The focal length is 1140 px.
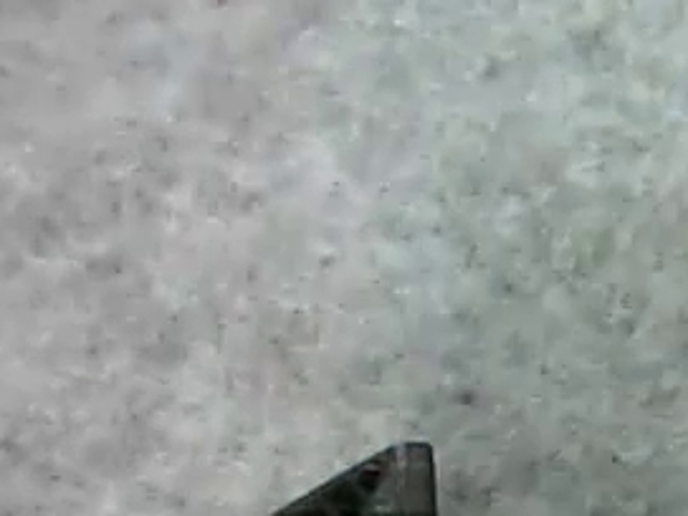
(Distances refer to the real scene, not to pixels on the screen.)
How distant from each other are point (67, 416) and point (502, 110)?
0.07 meters

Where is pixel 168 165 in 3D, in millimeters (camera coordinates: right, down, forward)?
(-22, -12, 152)

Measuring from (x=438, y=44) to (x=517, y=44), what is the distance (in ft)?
0.03

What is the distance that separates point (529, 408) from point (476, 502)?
0.01 meters

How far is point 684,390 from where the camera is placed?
147 mm

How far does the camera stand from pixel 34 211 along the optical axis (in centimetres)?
15.3

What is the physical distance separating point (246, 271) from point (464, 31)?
0.04m

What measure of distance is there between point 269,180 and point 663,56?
0.176ft

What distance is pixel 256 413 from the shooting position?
0.15 metres

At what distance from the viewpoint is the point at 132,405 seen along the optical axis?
15.3 centimetres

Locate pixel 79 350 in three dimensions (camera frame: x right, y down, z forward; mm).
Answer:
(-34, 12, 154)

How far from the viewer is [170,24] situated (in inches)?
5.96

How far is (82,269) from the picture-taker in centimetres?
15.3

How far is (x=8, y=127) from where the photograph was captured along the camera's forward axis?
0.15 m

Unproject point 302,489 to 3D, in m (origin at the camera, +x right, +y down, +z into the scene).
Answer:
(-0.005, 0.031, 0.152)

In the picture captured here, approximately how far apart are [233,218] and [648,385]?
5.9cm

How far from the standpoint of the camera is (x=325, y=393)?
0.495ft

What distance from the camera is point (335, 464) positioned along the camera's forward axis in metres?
0.15
